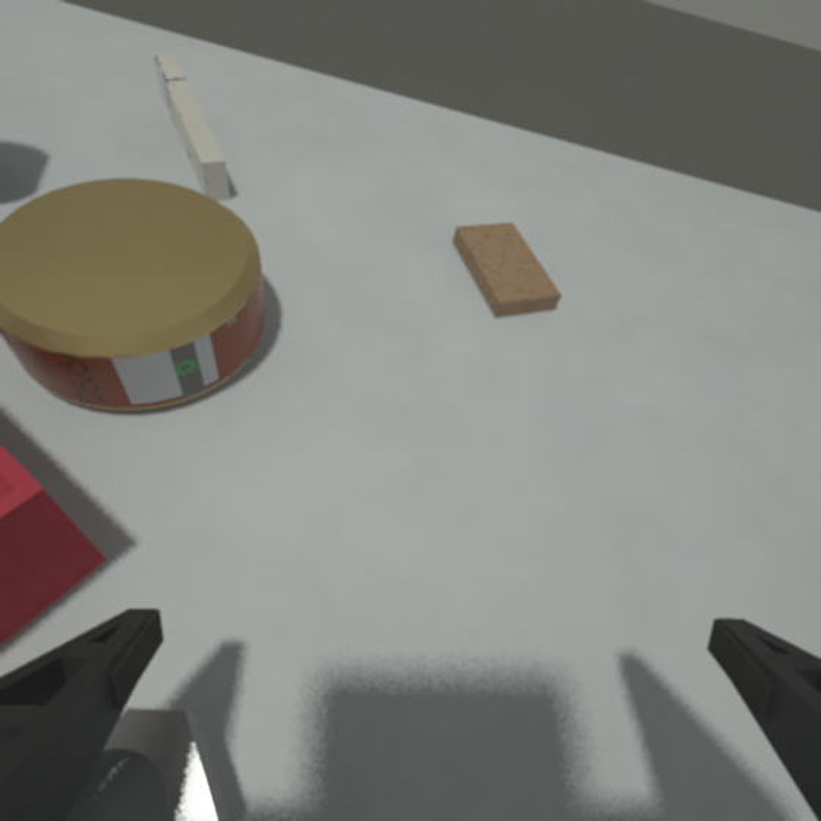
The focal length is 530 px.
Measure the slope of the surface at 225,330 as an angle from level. About 89 deg
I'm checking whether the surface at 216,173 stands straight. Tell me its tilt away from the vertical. About 0 deg
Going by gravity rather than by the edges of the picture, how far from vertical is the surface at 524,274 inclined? About 90 deg
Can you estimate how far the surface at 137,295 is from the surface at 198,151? About 11 centimeters
